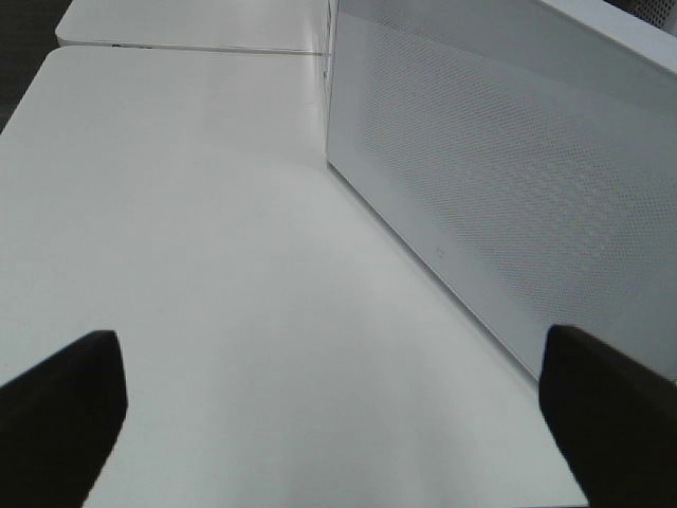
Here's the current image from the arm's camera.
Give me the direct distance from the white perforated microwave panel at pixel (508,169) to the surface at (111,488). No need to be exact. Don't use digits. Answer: Thirty-two centimetres
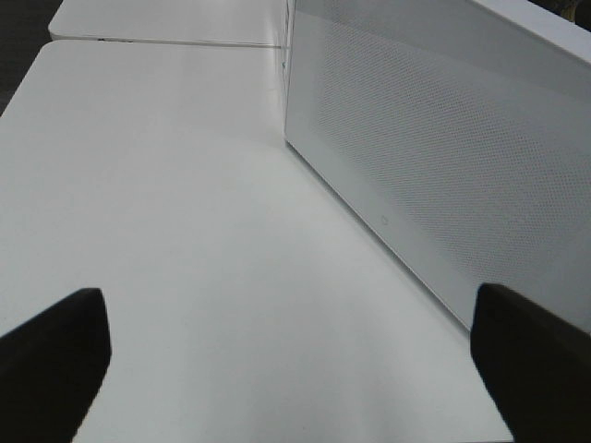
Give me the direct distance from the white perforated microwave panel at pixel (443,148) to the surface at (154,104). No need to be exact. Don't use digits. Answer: Thirty-nine centimetres
